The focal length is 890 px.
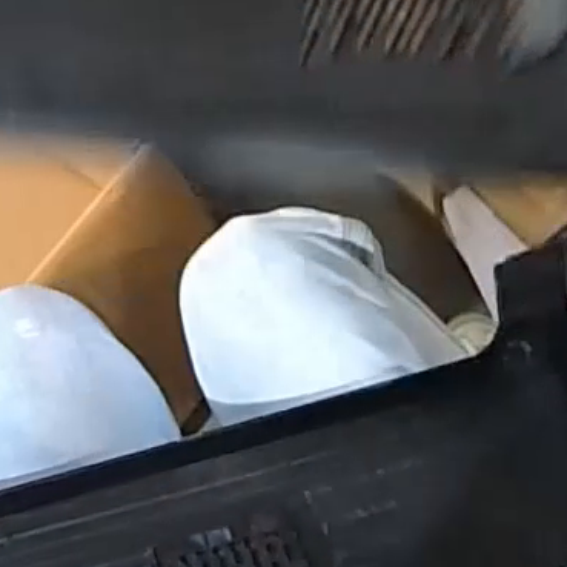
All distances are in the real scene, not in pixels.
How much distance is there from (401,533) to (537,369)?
12.3cm

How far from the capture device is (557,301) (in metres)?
0.526

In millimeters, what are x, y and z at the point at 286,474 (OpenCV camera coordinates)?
(2, 110, 506)

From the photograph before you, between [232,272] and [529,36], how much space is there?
0.307 metres

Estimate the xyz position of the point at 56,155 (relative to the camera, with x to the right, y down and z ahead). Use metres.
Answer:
(-0.245, -0.136, 0.978)

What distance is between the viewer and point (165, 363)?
0.720m

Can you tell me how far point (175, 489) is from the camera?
51.0cm

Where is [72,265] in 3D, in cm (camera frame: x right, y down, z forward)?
(-16.3, -1.4, 69.3)

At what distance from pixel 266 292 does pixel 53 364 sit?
142 millimetres

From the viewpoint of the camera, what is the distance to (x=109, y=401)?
564 mm

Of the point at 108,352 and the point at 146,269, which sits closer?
the point at 108,352

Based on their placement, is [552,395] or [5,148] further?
[5,148]

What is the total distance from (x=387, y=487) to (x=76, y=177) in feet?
1.990

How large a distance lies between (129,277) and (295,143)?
0.200m

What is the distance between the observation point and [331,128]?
2.654 ft

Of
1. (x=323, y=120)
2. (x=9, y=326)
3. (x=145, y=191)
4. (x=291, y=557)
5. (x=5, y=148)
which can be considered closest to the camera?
(x=291, y=557)

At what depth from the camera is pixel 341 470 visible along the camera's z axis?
0.503 m

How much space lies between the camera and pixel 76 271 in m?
0.695

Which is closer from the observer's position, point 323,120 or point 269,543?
point 269,543

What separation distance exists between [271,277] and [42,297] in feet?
0.503

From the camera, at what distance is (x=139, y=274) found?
72.1 centimetres

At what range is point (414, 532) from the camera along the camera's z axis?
489 mm

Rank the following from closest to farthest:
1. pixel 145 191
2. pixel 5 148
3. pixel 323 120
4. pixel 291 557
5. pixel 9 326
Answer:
pixel 291 557, pixel 9 326, pixel 145 191, pixel 323 120, pixel 5 148
